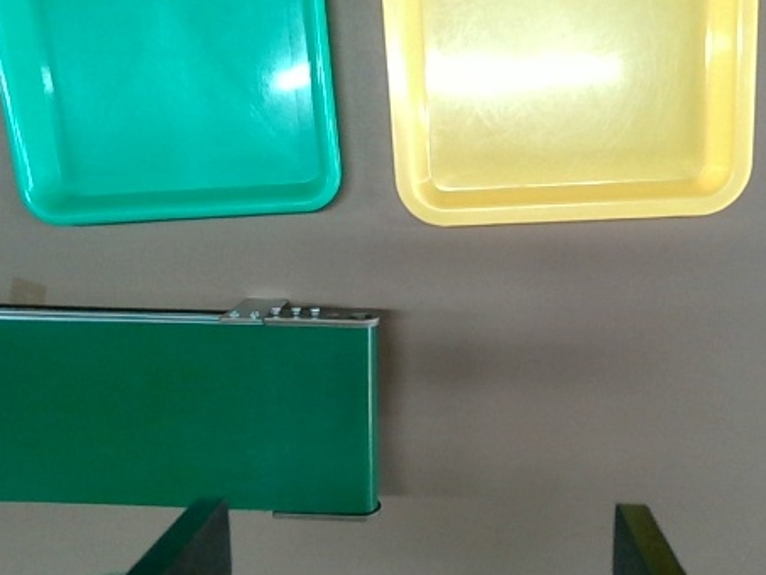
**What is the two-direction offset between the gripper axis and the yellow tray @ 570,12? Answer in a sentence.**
In the tool frame, pointing the fingers straight at the yellow tray @ 570,12 calls for a shift of 88 mm to the right and 221 mm up.

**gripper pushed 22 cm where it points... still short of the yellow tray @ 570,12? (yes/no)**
yes

